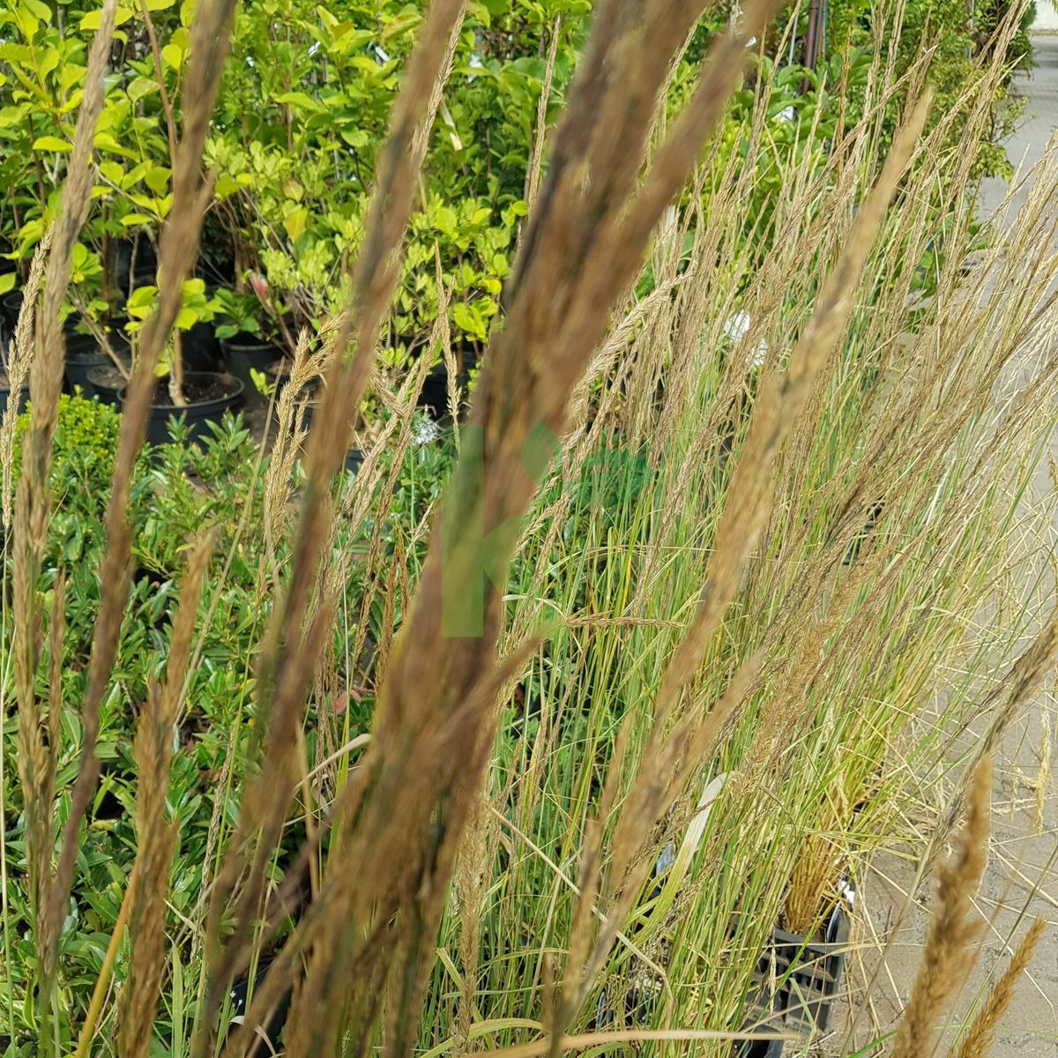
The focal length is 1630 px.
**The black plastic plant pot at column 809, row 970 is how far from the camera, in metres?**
2.062 m, roughly.

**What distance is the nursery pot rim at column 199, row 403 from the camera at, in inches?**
Somewhere near 133.4 in.

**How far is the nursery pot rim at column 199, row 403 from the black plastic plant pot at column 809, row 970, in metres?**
Somewhere around 1.873 m.

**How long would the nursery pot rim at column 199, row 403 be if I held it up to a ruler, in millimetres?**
I make the nursery pot rim at column 199, row 403 about 258 mm.

